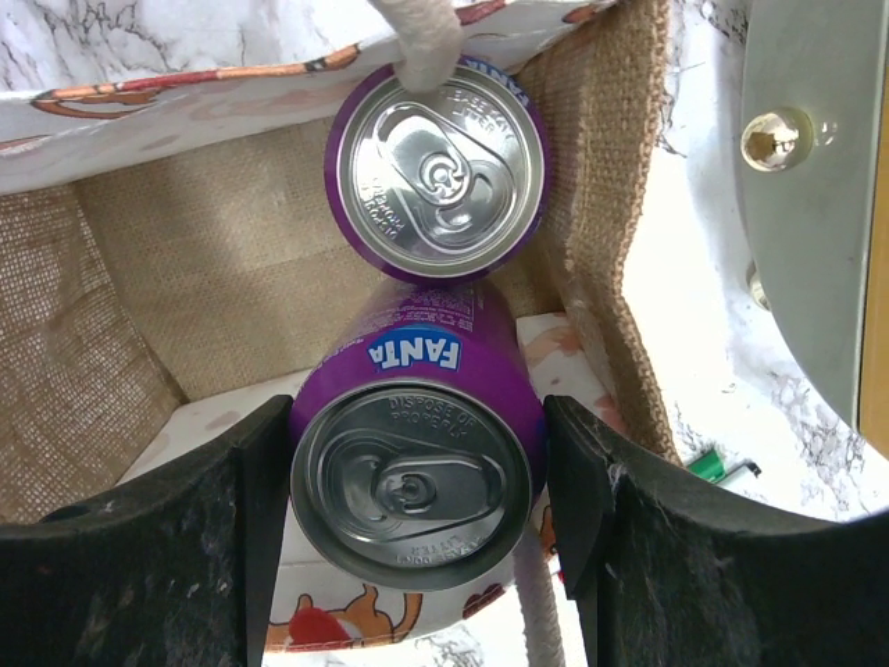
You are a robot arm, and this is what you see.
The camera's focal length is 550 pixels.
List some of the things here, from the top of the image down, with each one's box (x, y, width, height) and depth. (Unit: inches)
1. burlap tote bag: [0, 0, 676, 652], 10.6 in
2. grey metal plate: [740, 0, 148, 425], 8.0 in

